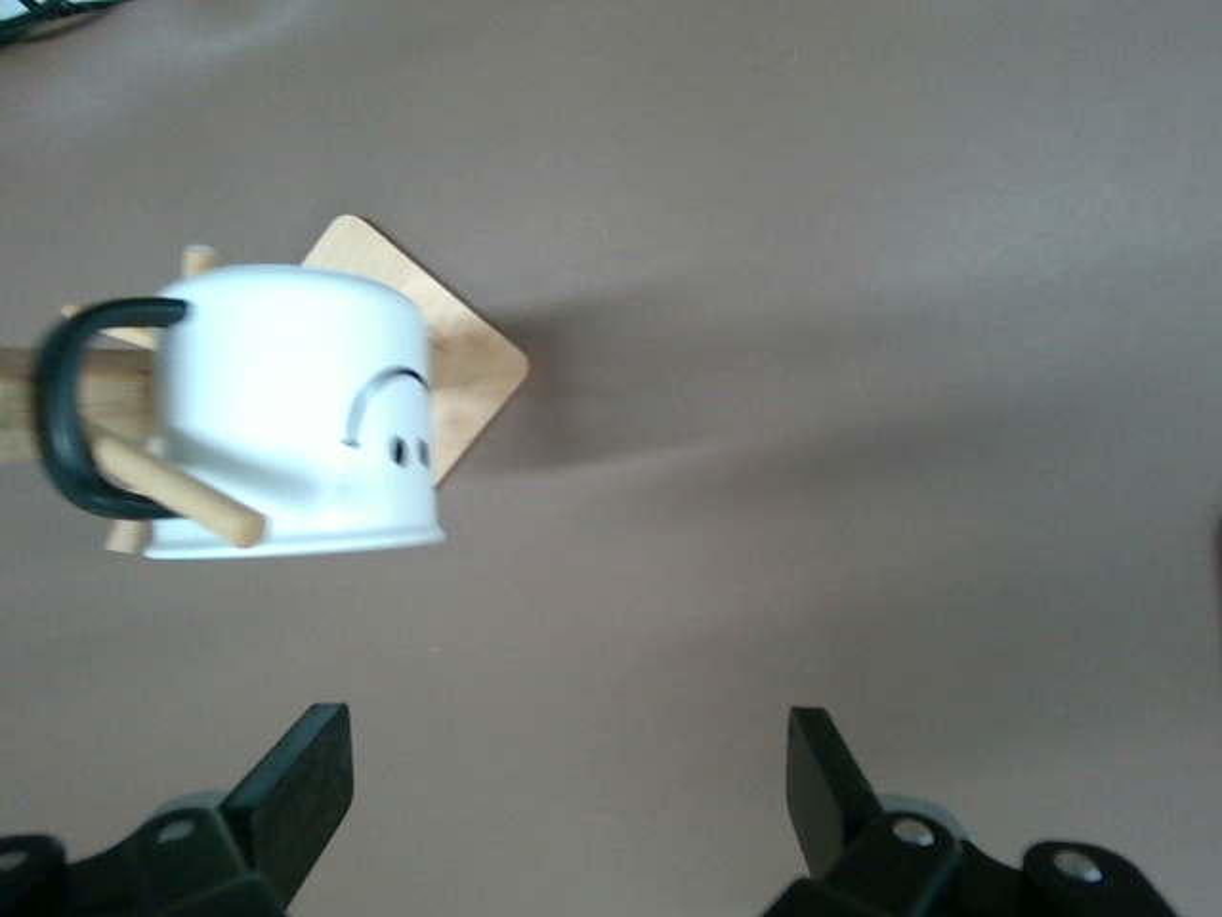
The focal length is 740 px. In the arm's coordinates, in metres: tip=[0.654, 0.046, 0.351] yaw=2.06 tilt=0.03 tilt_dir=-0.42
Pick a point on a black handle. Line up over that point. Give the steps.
Black handle: pixel (65, 453)
Where the gripper would land: (616, 501)
Error right in the picture ≈ -0.138 m
Error up in the picture ≈ 0.064 m
Picture right, in the arm's axes = (cos(yaw), sin(yaw)) = (cos(2.06), sin(2.06)) = (-0.470, 0.883)
Picture up, in the arm's axes = (-sin(yaw), cos(yaw)) = (-0.883, -0.470)
Move = error right × picture right + error up × picture up = -0.138 × (-0.470, 0.883) + 0.064 × (-0.883, -0.470) = (0.008, -0.152) m
Target = tip + move = (0.654, 0.046) + (0.008, -0.152) = (0.662, -0.106) m
Distance to move = √(0.008² + (-0.152)²) = 0.152 m
Lined up before moving (within 0.02 m)? 0.152 ≥ 0.02, so no
